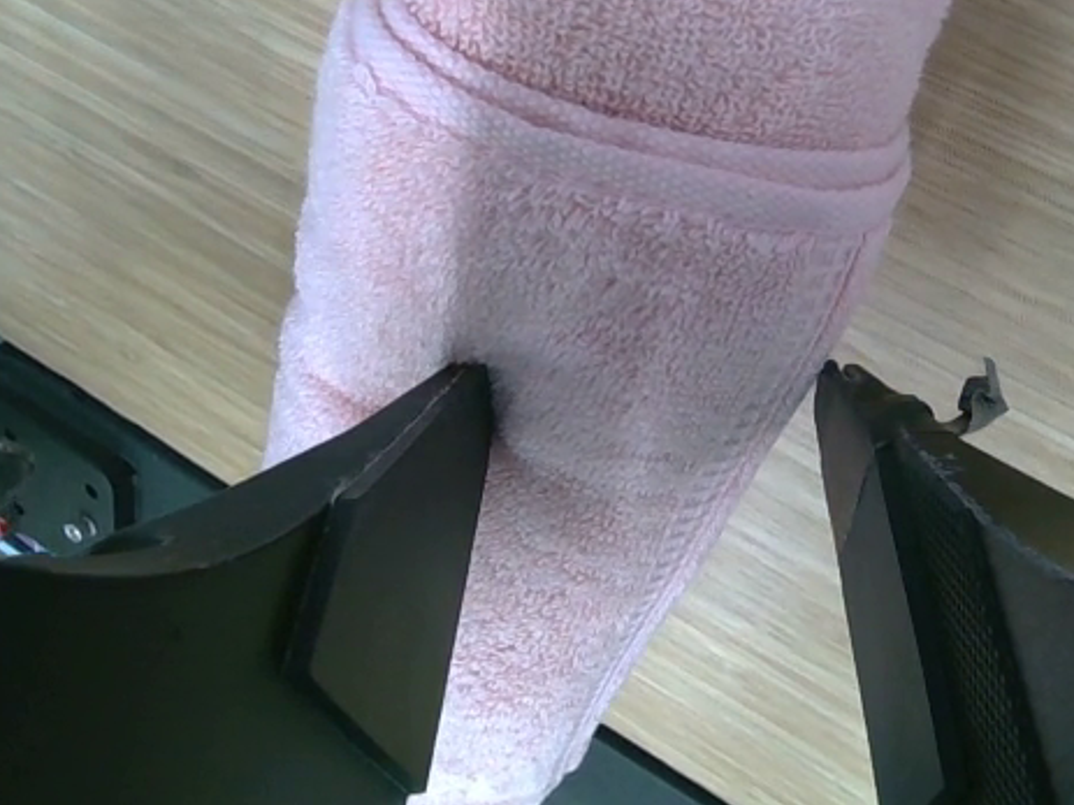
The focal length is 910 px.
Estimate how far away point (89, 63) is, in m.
0.247
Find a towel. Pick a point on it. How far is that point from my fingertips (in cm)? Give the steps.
Where the fingertips would meet: pixel (652, 385), depth ~ 14.9 cm
Towel: pixel (615, 96), depth ~ 11.6 cm
Ahead = object depth - fingertip depth = 11.6 - 14.9 = -3.3 cm
Right of the fingertips ~ -0.4 cm
Down from the fingertips ~ -4.1 cm
Total distance = sqrt(ahead**2 + right**2 + down**2) = sqrt((-3.3)**2 + (-0.4)**2 + (-4.1)**2) = 5.3 cm
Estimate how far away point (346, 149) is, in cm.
12.9
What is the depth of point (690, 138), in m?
0.116
